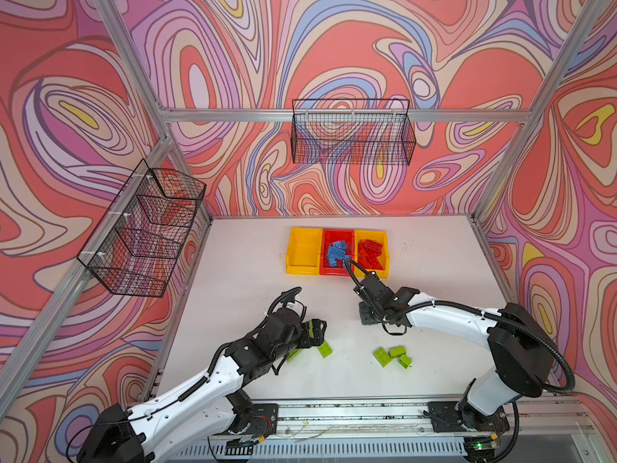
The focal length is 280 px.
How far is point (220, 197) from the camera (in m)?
1.201
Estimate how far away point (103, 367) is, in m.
0.697
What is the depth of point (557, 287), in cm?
83.8
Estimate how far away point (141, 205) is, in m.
0.788
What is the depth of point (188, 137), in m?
1.002
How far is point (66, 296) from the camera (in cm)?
56.7
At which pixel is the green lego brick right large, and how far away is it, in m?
(381, 355), 0.844 m
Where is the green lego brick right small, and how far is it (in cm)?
(393, 352), 84.7 cm
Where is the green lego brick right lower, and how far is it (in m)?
(404, 360), 0.822 m
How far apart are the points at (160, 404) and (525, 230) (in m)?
1.128
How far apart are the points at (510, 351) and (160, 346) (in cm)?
98.2
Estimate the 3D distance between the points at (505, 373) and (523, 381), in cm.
2.7
